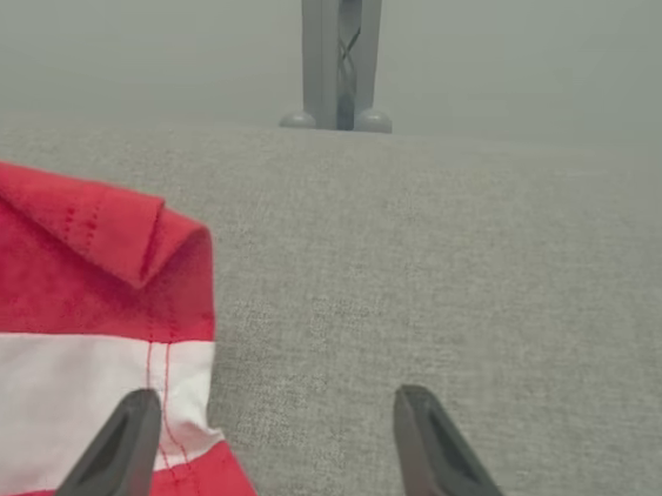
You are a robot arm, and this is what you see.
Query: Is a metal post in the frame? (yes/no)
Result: Yes.
